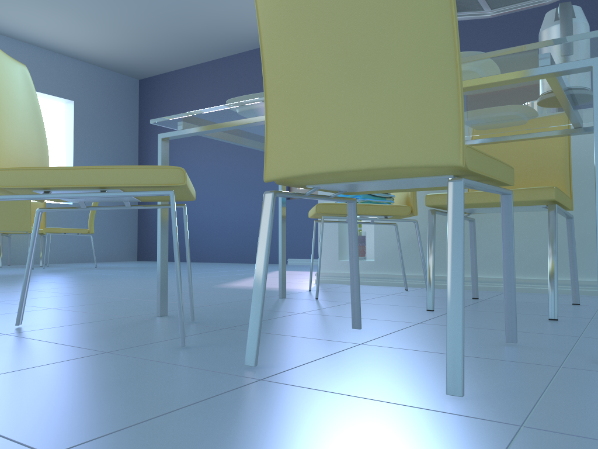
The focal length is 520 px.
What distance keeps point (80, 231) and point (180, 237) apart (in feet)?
5.83

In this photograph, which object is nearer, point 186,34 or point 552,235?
point 552,235

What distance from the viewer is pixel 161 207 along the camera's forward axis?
1.43 m

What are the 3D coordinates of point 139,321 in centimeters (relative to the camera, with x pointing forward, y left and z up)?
(145, 45, -27)

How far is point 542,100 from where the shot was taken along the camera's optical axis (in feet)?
4.32

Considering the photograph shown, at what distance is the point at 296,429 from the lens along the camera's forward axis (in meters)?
0.60

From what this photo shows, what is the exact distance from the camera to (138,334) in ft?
4.11

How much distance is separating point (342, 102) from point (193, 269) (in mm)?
3959

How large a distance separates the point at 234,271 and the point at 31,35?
12.2 ft

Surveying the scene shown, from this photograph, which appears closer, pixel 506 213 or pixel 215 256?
pixel 506 213

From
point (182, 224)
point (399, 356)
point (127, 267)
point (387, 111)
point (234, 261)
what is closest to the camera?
point (387, 111)

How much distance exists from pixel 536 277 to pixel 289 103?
5.89 feet

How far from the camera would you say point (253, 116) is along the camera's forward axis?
147cm

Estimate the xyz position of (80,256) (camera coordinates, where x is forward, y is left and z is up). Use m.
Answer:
(6.36, 2.68, -0.40)

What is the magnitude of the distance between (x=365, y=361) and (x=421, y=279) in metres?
1.68

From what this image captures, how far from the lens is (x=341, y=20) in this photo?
835 millimetres

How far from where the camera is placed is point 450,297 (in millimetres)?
744

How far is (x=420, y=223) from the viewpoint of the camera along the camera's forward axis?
259cm

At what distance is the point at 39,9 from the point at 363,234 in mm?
4217

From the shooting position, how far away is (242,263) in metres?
5.90

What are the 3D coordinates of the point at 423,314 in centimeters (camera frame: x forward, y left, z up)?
(158, -38, -28)

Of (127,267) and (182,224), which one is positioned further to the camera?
(182,224)

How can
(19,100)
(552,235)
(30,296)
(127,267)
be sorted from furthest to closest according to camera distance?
(127,267) > (30,296) > (552,235) > (19,100)
